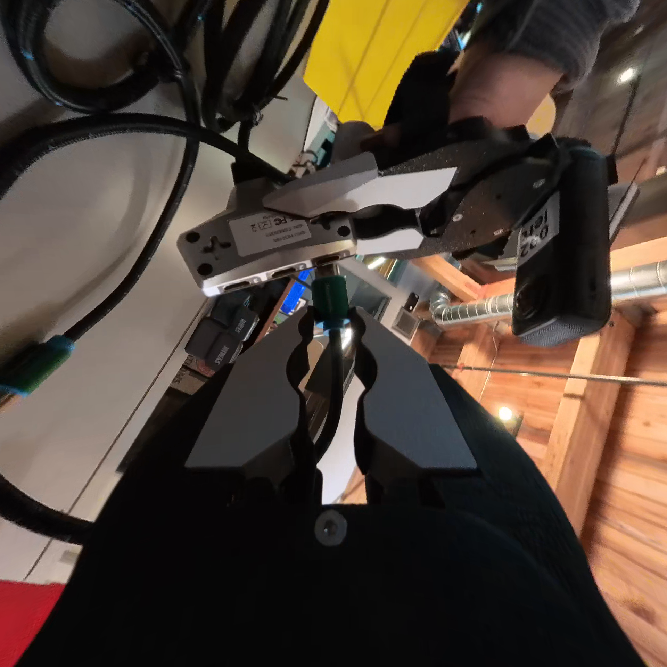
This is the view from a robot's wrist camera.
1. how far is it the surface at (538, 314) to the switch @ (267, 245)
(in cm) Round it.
15 centimetres
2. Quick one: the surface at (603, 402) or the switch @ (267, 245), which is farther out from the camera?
the surface at (603, 402)
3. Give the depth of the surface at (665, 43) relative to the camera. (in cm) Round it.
335 centimetres
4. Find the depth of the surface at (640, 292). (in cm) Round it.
174 centimetres
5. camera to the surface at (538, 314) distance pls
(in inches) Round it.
6 inches
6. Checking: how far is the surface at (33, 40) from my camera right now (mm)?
72 millimetres
